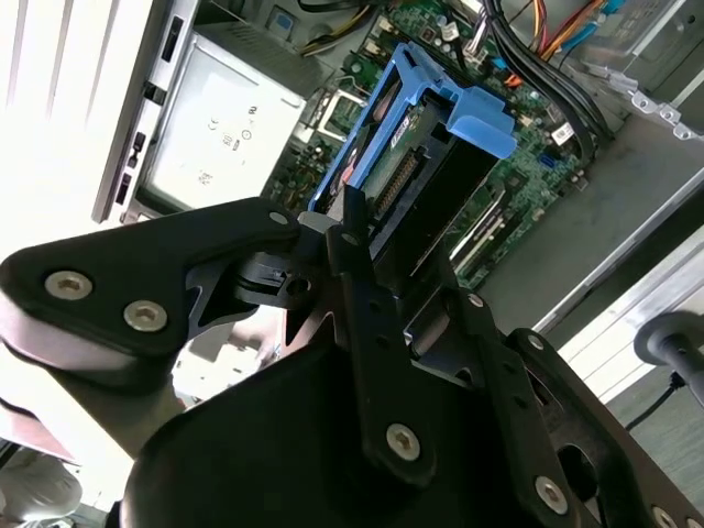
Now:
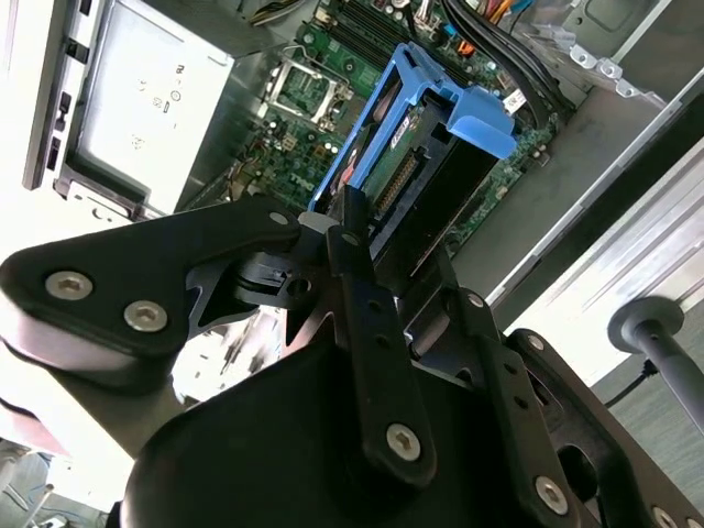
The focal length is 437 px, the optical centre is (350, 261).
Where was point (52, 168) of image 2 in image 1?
[120, 203]
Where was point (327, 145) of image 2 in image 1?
hidden
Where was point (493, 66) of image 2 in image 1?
[536, 95]
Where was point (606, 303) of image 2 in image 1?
[633, 317]
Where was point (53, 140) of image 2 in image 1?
[124, 176]
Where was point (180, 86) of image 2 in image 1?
[251, 125]
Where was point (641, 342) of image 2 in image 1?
[668, 355]
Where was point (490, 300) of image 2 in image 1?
[540, 326]
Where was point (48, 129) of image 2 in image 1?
[121, 166]
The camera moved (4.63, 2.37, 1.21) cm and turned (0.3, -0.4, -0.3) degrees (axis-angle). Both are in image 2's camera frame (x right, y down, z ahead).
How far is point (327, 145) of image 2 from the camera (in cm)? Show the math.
In image 1: hidden, so can't triangulate
Depth ≈ 42.4 cm
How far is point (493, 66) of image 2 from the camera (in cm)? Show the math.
In image 1: (536, 95)
Lens distortion: small
Corrected for the turn = (536, 95) rotated by (-0.3, 0.4, 0.3) degrees = (540, 98)
Parallax in x = 540 − 493 = 47 px
Pixels from centre = 540 − 350 = 190 px
Depth = (focal length × move right − pixels from centre × move ahead) ÷ parallax = (437 × 4.63 − 190 × 1.21) ÷ 47 = (2023.31 − 229.9) ÷ 47 = 1793.41 ÷ 47 = 38.2 cm
